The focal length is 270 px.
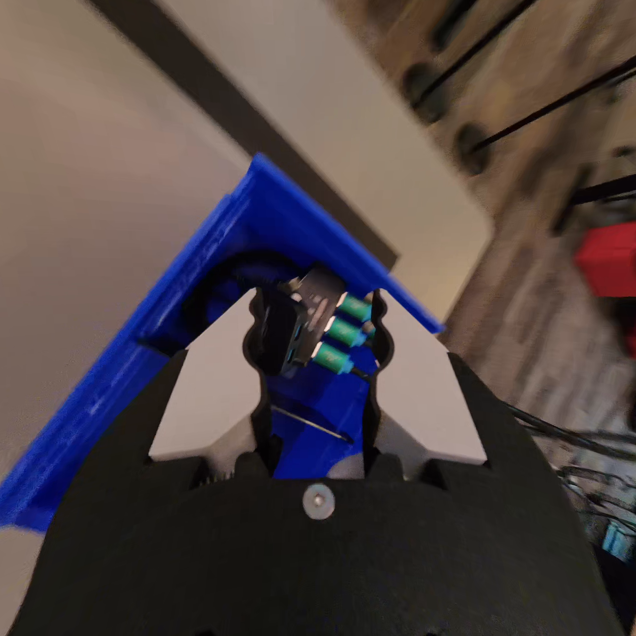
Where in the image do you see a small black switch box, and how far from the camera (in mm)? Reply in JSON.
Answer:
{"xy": [280, 334], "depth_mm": 197}

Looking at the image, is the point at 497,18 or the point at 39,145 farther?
the point at 497,18

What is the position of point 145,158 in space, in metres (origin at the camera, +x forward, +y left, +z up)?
(0.237, 0.153, 0.142)

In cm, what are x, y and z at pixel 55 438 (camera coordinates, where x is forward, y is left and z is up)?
(15.5, 15.2, -7.0)

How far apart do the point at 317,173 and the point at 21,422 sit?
35.4cm

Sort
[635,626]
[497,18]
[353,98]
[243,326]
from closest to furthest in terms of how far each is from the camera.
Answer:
[243,326], [353,98], [635,626], [497,18]

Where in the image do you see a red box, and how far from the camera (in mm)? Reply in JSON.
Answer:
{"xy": [609, 261], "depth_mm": 1651}

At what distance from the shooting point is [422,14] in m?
1.189

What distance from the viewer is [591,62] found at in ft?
5.535

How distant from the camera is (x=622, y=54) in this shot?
1.809 meters

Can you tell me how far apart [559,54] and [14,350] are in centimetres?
265.4

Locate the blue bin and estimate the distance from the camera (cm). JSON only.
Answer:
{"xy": [309, 213], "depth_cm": 19.8}

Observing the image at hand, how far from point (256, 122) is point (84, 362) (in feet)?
0.910

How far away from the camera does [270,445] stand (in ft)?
0.755

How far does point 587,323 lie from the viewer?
1926mm

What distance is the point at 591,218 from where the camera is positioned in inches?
72.28

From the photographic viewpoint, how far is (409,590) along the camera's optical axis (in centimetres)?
4.0

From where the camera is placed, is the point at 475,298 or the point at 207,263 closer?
the point at 207,263

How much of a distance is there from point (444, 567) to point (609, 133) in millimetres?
2978

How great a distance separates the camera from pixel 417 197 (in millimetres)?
354
